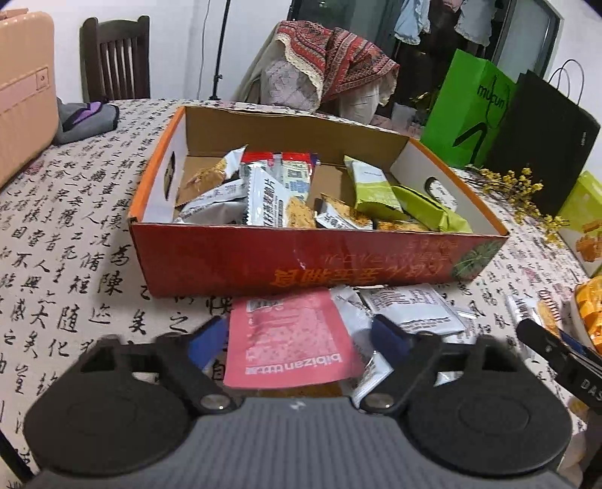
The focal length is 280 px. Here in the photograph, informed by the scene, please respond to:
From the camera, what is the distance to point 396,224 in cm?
27.3

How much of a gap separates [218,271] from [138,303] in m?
0.068

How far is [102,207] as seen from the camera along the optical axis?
0.234 meters

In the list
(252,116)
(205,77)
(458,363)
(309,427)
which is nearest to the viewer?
(309,427)

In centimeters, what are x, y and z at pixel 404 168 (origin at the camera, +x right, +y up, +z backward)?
(15.8, 12.3, -38.7)

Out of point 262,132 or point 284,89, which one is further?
point 284,89

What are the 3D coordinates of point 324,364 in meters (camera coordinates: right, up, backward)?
(0.013, -0.059, -0.138)

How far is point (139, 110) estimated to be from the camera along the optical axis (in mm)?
441

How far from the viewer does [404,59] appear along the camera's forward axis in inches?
93.34

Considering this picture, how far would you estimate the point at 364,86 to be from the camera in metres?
1.012

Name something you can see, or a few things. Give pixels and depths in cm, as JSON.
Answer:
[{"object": "pink pouch", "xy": [289, 338], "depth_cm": 15.4}, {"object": "red cardboard box", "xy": [301, 259], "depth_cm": 17.8}, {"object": "counter", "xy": [75, 263], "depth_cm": 18.0}]

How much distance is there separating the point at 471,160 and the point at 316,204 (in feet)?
1.652

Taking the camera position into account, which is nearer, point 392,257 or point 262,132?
point 392,257

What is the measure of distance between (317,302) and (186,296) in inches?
3.62

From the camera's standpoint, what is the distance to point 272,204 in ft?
0.635

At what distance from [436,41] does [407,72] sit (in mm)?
538

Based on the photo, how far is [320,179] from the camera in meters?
0.353

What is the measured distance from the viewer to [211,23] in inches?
44.54
